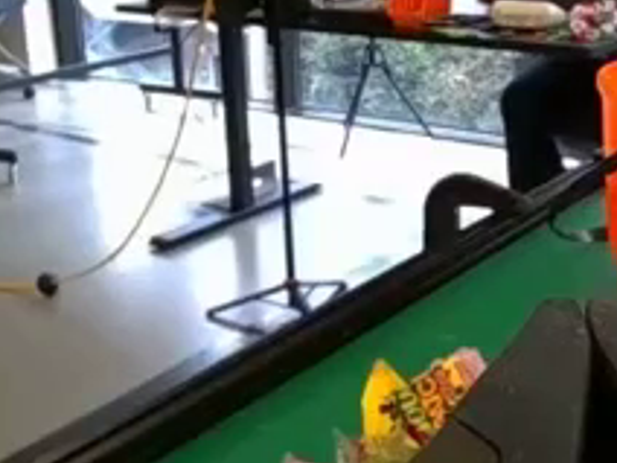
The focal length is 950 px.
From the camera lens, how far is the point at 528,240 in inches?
25.95

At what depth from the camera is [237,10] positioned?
94.87 inches

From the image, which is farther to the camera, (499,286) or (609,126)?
(499,286)

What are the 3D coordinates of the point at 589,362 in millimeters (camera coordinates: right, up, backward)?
(26, -12, -84)

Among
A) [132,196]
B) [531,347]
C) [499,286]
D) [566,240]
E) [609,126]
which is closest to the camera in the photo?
[531,347]

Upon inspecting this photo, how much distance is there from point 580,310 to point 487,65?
143.32 inches

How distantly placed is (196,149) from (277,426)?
3339 mm

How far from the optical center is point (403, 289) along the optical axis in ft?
1.882

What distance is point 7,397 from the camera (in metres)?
2.189

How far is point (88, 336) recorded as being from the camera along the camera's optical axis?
2447 mm

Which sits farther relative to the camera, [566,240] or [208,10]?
[208,10]

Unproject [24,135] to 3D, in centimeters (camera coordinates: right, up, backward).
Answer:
(-116.1, 40.9, -416.1)

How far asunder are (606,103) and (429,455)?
0.515 m

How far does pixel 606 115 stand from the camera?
0.549 m

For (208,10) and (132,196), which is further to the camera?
(132,196)

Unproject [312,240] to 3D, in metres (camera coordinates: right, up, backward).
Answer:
(0.025, -0.024, -2.950)

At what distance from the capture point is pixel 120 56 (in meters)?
4.652

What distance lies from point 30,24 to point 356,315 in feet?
14.183

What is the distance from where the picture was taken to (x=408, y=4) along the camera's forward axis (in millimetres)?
2244

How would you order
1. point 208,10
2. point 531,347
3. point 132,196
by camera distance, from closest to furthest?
1. point 531,347
2. point 208,10
3. point 132,196

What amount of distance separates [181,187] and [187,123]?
60.3 centimetres

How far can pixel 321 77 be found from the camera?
4111mm

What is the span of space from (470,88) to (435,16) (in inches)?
59.07
